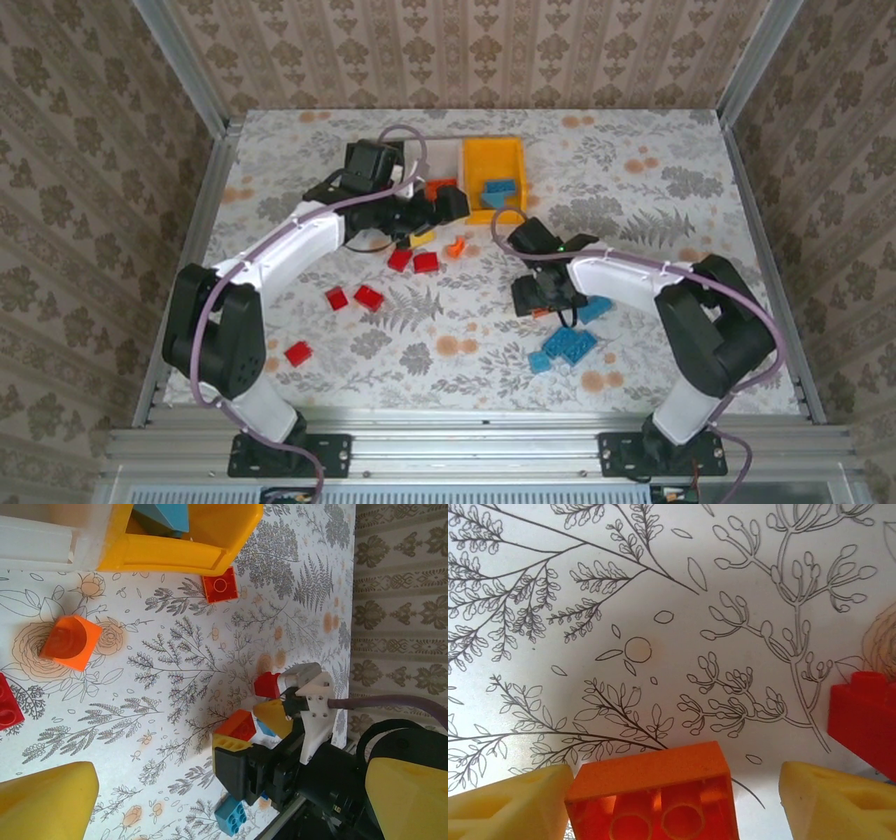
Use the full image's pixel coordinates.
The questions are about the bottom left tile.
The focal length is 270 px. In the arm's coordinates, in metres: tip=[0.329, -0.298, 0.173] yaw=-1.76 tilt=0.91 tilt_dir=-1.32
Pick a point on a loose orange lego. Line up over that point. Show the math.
Loose orange lego: pixel (70, 642)
Spot straight below the gripper: (68, 707)
Gap right in the image ≈ -0.003 m
Gap up in the image ≈ 0.046 m
Image right, in the arm's axes = (cos(yaw), sin(yaw)) = (cos(-1.76), sin(-1.76)) = (-0.188, -0.982)
Image up, in the arm's axes = (-sin(yaw), cos(yaw)) = (0.982, -0.188)
Move = gap right · image right + gap up · image up = -0.003 · (-0.188, -0.982) + 0.046 · (0.982, -0.188) = (0.046, -0.006) m
Goal = tip + move = (0.329, -0.298) + (0.046, -0.006) = (0.375, -0.304) m
Length of the move = √(0.046² + (-0.006)²) = 0.046 m
Lined up already (within 0.02 m)? 0.046 ≥ 0.02, so no
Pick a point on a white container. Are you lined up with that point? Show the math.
White container: pixel (42, 542)
Spot straight below the gripper: (68, 707)
Gap right in the image ≈ -0.019 m
Gap up in the image ≈ 0.099 m
Image right, in the arm's axes = (cos(yaw), sin(yaw)) = (cos(-1.76), sin(-1.76)) = (-0.188, -0.982)
Image up, in the arm's axes = (-sin(yaw), cos(yaw)) = (0.982, -0.188)
Move = gap right · image right + gap up · image up = -0.019 · (-0.188, -0.982) + 0.099 · (0.982, -0.188) = (0.101, 0.000) m
Goal = tip + move = (0.329, -0.298) + (0.101, 0.000) = (0.430, -0.298) m
Length of the move = √(0.101² + 0.000²) = 0.101 m
Lined up (within 0.02 m)? 0.101 ≥ 0.02, so no
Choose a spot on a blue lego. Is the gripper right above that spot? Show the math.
Blue lego: pixel (164, 514)
Spot straight below the gripper: (68, 707)
Gap right in the image ≈ 0.063 m
Gap up in the image ≈ 0.140 m
Image right, in the arm's axes = (cos(yaw), sin(yaw)) = (cos(-1.76), sin(-1.76)) = (-0.188, -0.982)
Image up, in the arm's axes = (-sin(yaw), cos(yaw)) = (0.982, -0.188)
Move = gap right · image right + gap up · image up = 0.063 · (-0.188, -0.982) + 0.140 · (0.982, -0.188) = (0.126, -0.088) m
Goal = tip + move = (0.329, -0.298) + (0.126, -0.088) = (0.455, -0.386) m
Length of the move = √(0.126² + (-0.088)²) = 0.154 m
Lined up (within 0.02 m)? 0.154 ≥ 0.02, so no
